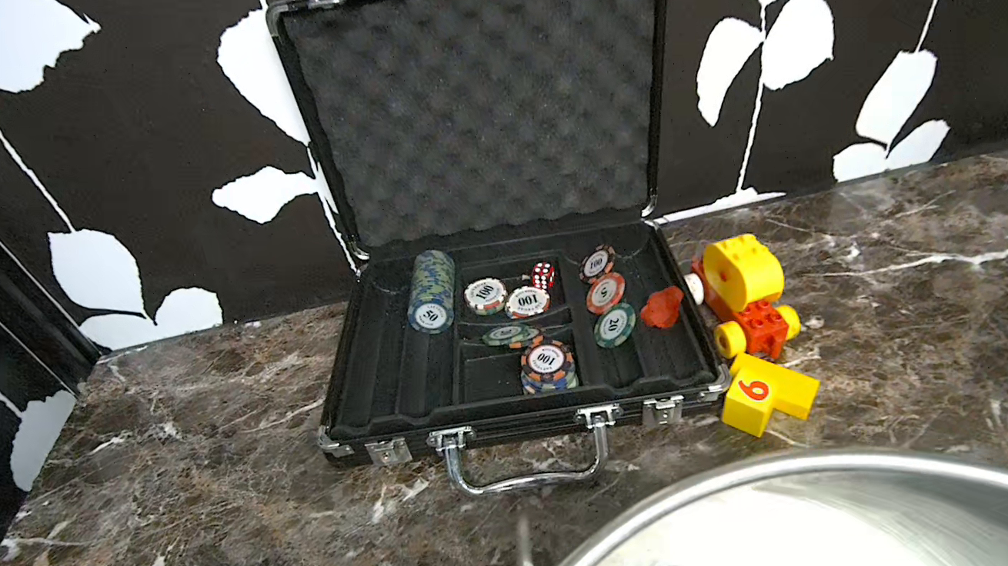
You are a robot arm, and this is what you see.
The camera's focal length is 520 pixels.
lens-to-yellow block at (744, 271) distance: 39.2cm
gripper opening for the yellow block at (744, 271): 5.3cm
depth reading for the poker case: 42.5cm
